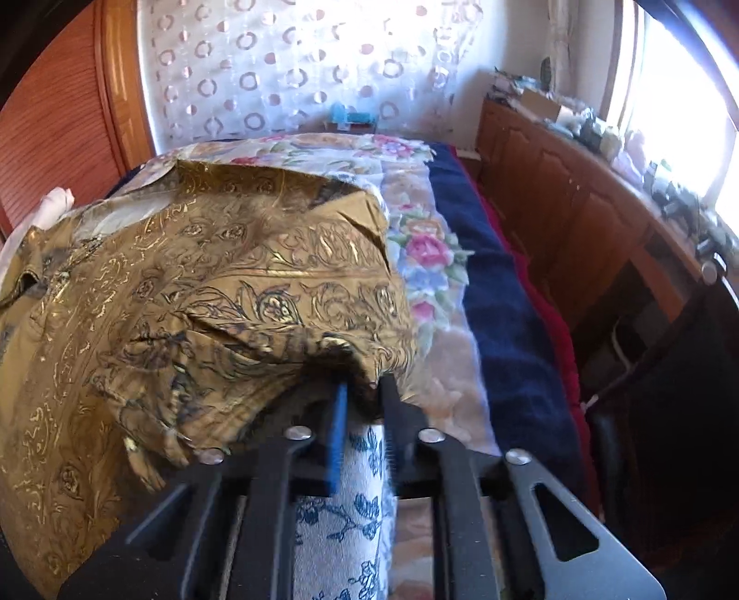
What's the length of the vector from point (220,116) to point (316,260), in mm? Just about 2153 mm.
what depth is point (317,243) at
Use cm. It's about 14.9 cm away.
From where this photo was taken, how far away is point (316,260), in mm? Its depth is about 139 mm.
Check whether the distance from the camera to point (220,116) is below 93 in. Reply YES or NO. YES
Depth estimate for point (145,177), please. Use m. Depth: 0.884 m.
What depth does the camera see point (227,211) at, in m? I'd say 0.220 m.
